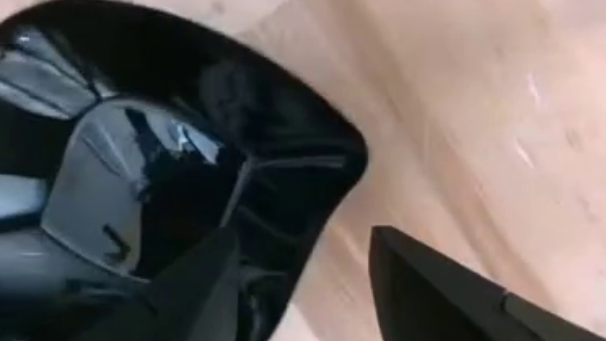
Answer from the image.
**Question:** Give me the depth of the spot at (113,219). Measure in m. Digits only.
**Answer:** 0.119

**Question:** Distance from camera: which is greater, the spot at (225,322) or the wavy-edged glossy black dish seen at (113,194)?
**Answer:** wavy-edged glossy black dish seen at (113,194)

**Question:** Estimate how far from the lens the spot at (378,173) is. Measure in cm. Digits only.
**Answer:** 12.9

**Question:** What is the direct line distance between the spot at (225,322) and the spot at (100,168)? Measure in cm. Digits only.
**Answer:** 5.3

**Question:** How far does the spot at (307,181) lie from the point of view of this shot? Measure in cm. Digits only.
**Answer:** 12.4

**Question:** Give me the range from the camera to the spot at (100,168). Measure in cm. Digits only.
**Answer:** 11.9

